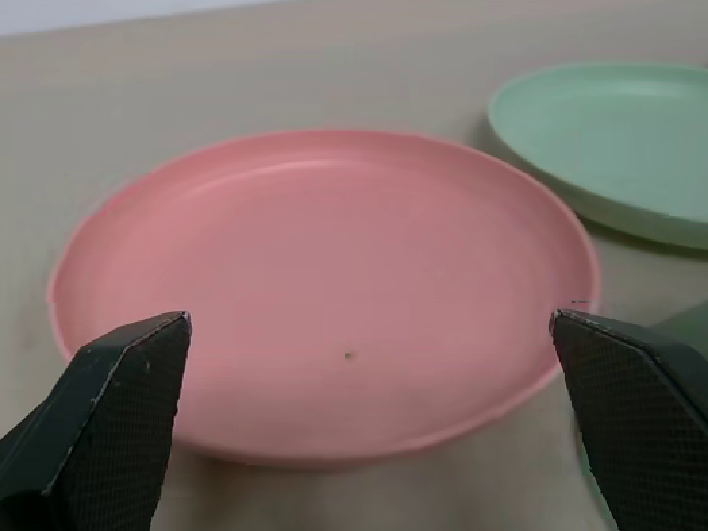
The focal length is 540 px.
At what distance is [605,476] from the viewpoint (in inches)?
3.39

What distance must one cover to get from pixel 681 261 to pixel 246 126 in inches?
9.46

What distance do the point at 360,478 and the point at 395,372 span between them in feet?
0.123

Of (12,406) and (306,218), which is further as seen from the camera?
(306,218)

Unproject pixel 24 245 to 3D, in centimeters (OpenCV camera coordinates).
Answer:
(-14.8, -0.9, 23.0)

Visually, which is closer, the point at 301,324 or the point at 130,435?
the point at 130,435

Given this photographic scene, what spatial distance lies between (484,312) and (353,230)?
71mm

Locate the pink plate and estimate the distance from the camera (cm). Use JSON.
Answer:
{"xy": [324, 281], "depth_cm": 20.8}

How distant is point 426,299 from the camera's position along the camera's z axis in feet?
0.655

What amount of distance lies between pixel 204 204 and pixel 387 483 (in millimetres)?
153

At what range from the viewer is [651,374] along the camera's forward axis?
74 mm

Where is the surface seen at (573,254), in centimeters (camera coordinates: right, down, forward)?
(8.0, -0.4, 20.0)

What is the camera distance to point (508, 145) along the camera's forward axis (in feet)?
0.853

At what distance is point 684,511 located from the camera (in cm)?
6.7

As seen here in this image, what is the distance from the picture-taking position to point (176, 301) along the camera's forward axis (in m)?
0.195

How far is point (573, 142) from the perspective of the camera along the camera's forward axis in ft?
0.976

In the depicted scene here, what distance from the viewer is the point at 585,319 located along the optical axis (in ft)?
0.310

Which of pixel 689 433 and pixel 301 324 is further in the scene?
pixel 301 324
